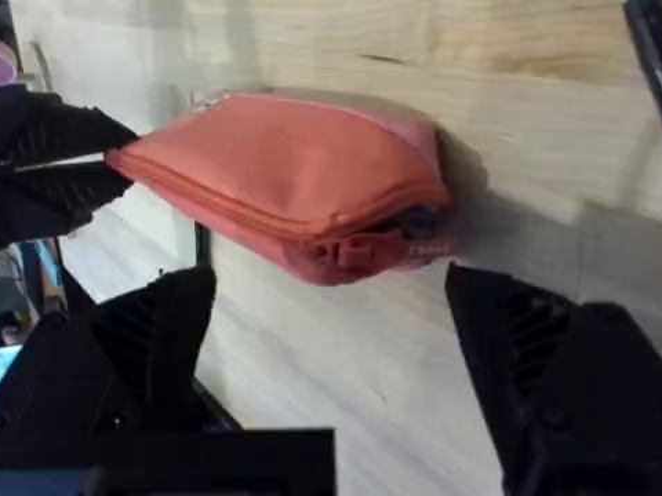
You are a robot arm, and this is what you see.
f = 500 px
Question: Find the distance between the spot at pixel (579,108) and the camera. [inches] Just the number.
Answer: 7.7

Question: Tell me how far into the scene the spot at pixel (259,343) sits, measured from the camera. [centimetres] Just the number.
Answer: 45.1

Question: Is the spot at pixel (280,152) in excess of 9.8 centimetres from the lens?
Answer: Yep

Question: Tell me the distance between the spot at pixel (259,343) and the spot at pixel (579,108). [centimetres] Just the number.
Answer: 33.3

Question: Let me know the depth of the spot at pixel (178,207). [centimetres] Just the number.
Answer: 27.5

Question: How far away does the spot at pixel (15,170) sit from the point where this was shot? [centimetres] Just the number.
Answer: 31.2

